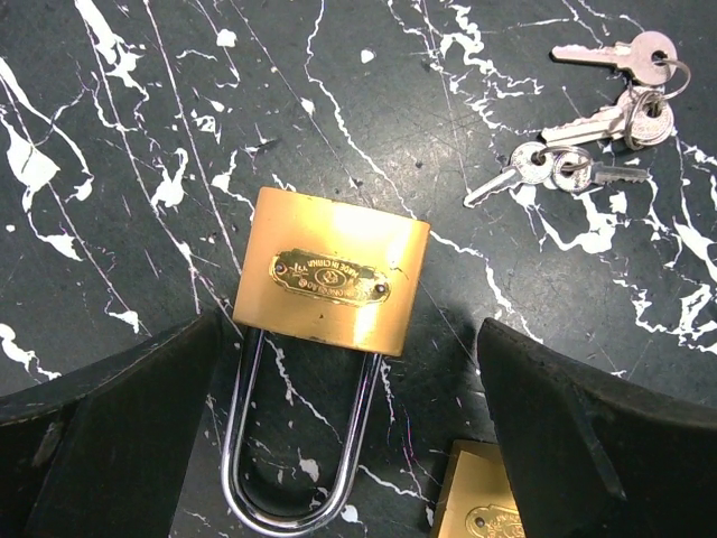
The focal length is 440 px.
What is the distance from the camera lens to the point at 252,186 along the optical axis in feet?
0.500

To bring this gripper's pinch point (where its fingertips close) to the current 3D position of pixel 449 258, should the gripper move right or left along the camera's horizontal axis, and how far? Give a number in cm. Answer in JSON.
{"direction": "right", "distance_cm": 3.7}

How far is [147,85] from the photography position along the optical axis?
15.0cm

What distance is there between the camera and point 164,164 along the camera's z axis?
0.151m

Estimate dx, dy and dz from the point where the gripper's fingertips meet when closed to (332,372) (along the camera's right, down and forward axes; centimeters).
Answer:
(-0.5, 1.7, 0.6)

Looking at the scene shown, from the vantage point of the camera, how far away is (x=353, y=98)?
0.499 feet

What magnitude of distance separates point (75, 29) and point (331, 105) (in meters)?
0.091

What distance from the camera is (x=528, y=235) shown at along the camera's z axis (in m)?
0.156

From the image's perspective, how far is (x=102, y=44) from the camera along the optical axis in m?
0.149

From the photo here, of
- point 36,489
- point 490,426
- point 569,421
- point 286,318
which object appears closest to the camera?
point 36,489

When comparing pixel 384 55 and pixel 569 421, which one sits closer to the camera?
pixel 569 421

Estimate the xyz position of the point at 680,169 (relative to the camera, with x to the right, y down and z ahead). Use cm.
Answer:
(11.9, -3.7, 15.7)

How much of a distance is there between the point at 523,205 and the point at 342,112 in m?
0.072

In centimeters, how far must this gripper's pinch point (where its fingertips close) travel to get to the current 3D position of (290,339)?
2.0

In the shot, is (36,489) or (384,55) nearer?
(36,489)

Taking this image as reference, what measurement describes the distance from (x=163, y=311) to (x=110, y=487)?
0.076 m

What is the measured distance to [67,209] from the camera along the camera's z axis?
15.1 cm

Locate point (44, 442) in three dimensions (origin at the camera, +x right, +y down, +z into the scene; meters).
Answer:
(-0.047, 0.026, 0.067)

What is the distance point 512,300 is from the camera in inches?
6.17

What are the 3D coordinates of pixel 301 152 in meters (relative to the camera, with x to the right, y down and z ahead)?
(-0.017, -0.041, 0.152)

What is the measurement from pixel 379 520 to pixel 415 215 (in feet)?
0.363

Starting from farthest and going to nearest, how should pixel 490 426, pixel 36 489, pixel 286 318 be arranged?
pixel 490 426, pixel 286 318, pixel 36 489

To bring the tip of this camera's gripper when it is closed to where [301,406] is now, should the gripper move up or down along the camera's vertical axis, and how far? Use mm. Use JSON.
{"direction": "down", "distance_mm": 29}

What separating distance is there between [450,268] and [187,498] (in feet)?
0.409

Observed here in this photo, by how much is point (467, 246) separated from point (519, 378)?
57 mm

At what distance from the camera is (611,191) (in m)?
0.156
